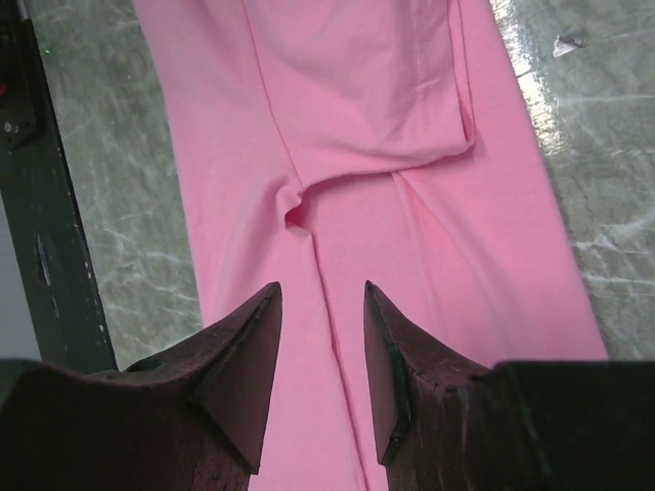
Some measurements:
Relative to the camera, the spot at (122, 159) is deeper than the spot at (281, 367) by 3 inches.
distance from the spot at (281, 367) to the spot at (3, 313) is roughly 16 inches
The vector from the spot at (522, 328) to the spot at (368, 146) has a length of 5 inches.
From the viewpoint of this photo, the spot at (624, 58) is 7 inches away.
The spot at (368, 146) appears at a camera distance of 9 inches.
